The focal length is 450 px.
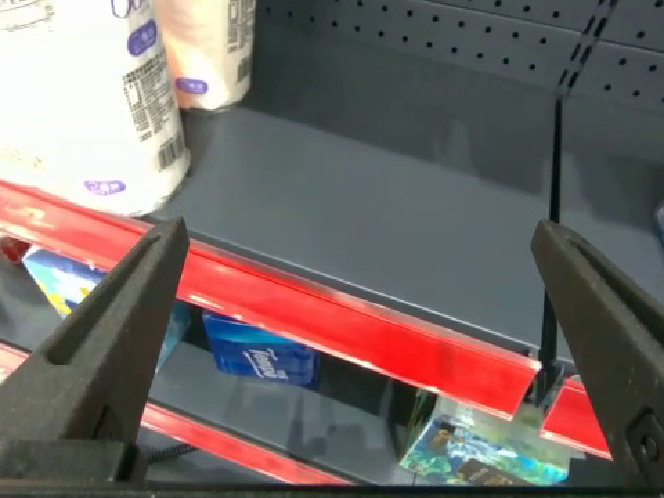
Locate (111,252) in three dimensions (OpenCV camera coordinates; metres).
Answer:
(-0.145, 0.002, 0.295)

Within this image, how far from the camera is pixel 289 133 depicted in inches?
14.41

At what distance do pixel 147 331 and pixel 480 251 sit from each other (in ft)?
0.822

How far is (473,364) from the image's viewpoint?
0.262m

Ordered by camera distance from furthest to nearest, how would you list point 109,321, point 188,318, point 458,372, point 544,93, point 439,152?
point 188,318
point 544,93
point 439,152
point 458,372
point 109,321

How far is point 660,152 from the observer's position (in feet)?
1.289

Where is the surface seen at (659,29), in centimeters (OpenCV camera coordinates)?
(27.7, -18.6, 38.9)

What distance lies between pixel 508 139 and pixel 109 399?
380 millimetres

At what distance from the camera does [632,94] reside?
1.408ft

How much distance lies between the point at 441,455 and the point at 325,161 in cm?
36.9

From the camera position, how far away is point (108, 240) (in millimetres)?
293

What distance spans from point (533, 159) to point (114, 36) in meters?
0.312

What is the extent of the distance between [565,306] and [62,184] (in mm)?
287

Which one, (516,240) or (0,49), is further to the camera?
(516,240)

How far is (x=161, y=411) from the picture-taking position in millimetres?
636

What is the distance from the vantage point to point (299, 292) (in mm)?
272

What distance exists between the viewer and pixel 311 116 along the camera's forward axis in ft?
1.252

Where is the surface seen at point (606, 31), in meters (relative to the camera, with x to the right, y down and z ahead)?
(0.240, -0.191, 0.401)

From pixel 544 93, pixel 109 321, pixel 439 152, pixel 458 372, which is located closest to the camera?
pixel 109 321

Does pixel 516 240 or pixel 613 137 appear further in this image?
pixel 613 137

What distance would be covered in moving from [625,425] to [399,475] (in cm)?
58.4

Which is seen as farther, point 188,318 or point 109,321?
point 188,318

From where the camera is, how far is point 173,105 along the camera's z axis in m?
0.278
